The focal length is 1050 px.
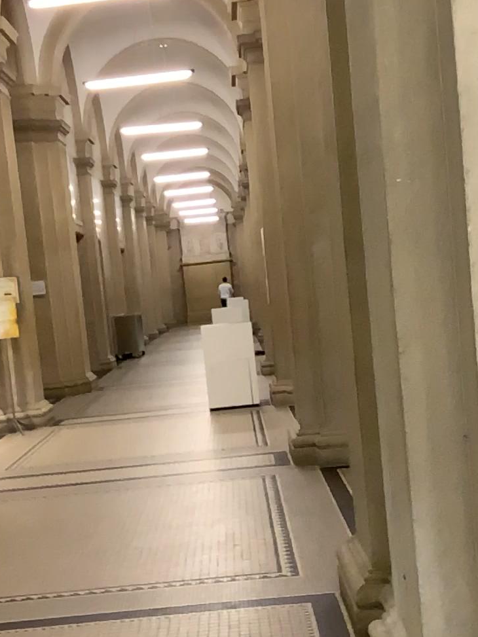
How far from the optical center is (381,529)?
12.8 feet

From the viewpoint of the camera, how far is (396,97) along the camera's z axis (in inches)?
120

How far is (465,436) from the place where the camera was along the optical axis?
2987 mm

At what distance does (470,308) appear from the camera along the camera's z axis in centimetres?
294
